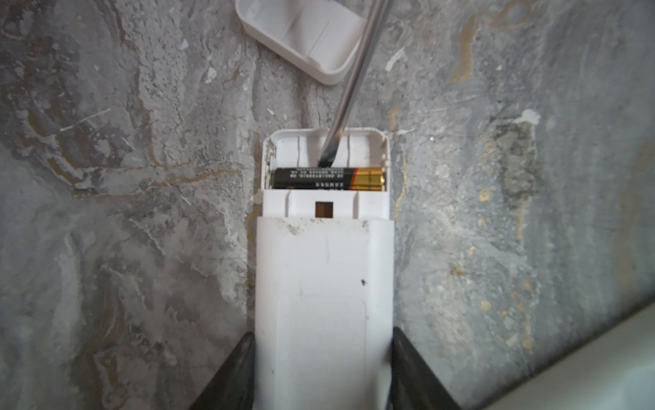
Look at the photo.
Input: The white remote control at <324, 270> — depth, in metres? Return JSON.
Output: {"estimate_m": 0.084}
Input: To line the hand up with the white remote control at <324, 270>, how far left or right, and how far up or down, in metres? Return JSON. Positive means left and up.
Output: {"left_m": -0.002, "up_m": 0.032}
